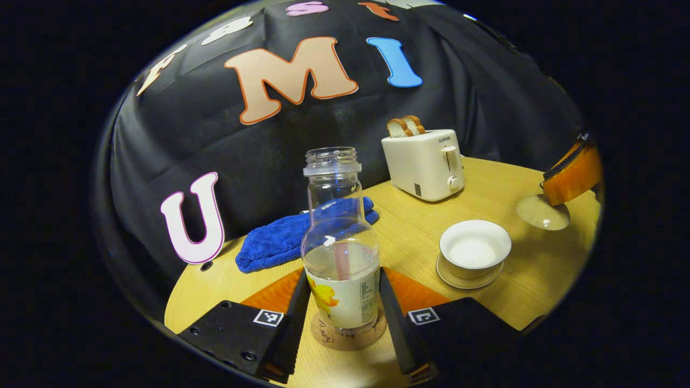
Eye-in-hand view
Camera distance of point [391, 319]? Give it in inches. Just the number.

2.9

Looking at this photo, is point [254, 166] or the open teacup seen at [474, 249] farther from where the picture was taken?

point [254, 166]

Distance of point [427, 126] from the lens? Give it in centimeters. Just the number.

49.2

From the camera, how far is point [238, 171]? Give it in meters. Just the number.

0.413

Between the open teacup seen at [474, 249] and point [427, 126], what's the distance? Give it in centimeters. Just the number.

50.5

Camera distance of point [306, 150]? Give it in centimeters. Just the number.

44.4

